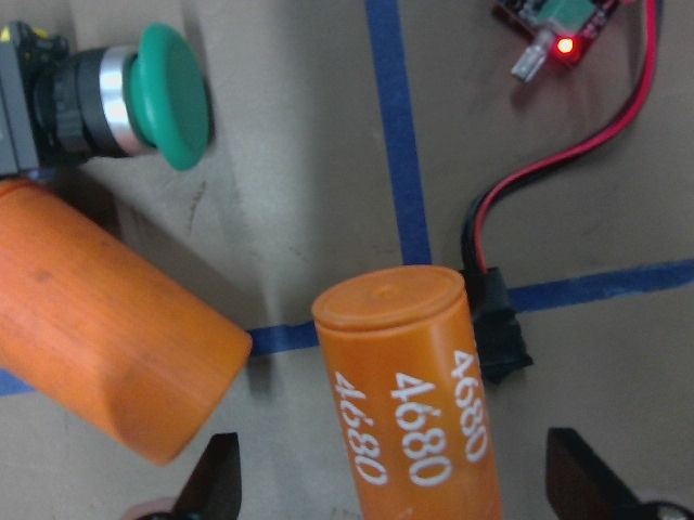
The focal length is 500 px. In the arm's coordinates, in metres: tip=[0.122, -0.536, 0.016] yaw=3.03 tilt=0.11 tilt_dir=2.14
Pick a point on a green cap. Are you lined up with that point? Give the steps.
Green cap: pixel (167, 102)
Where the gripper would land: (388, 442)
Gap right in the image ≈ -0.059 m
Gap up in the image ≈ 0.104 m
Image right, in the arm's axes = (cos(yaw), sin(yaw)) = (cos(3.03), sin(3.03)) = (-0.994, 0.111)
Image up, in the arm's axes = (-sin(yaw), cos(yaw)) = (-0.111, -0.994)
Move = gap right × image right + gap up × image up = -0.059 × (-0.994, 0.111) + 0.104 × (-0.111, -0.994) = (0.047, -0.110) m
Goal = tip + move = (0.122, -0.536) + (0.047, -0.110) = (0.169, -0.646) m
Length of the move = √(0.047² + (-0.110)²) = 0.120 m
Lined up (within 0.02 m)? 0.120 ≥ 0.02, so no
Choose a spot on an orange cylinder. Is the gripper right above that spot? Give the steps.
Orange cylinder: pixel (394, 327)
Where the gripper would land: (388, 442)
Gap right in the image ≈ -0.002 m
Gap up in the image ≈ 0.046 m
Image right, in the arm's axes = (cos(yaw), sin(yaw)) = (cos(3.03), sin(3.03)) = (-0.994, 0.111)
Image up, in the arm's axes = (-sin(yaw), cos(yaw)) = (-0.111, -0.994)
Move = gap right × image right + gap up × image up = -0.002 × (-0.994, 0.111) + 0.046 × (-0.111, -0.994) = (-0.003, -0.046) m
Goal = tip + move = (0.122, -0.536) + (-0.003, -0.046) = (0.119, -0.582) m
Length of the move = √((-0.003)² + (-0.046)²) = 0.046 m
Lined up (within 0.02 m)? 0.046 ≥ 0.02, so no
